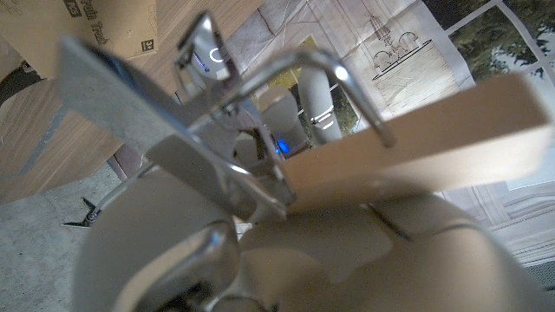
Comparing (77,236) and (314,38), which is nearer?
(314,38)

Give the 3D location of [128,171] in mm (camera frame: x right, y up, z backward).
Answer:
(-597, -39, -798)

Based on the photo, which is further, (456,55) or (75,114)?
(75,114)

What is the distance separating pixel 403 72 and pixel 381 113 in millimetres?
80

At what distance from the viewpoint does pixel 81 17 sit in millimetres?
201

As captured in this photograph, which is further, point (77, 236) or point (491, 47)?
point (77, 236)

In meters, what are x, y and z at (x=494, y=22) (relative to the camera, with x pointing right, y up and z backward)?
(0.384, 0.221, -0.335)

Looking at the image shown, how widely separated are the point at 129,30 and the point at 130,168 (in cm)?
69.9

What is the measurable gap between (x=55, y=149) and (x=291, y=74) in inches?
25.36

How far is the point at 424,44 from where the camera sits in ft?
1.205

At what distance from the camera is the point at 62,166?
2.000ft

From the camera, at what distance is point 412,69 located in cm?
37.7

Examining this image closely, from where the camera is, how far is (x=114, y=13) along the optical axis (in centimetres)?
21.7

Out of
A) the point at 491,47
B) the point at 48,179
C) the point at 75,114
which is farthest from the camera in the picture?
the point at 48,179

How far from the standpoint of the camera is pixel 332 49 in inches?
16.82

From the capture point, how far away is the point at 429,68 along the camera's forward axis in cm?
36.9

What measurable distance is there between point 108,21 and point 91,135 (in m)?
0.474

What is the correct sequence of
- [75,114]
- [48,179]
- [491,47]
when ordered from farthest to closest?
1. [48,179]
2. [75,114]
3. [491,47]

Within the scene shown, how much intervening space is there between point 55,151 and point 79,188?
1.166 feet

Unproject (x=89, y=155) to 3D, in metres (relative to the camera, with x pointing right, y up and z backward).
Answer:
(-0.625, 0.017, -0.658)

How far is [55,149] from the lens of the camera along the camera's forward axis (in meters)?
0.509

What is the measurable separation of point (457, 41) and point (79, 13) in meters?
0.559

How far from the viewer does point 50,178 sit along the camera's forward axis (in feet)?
2.086
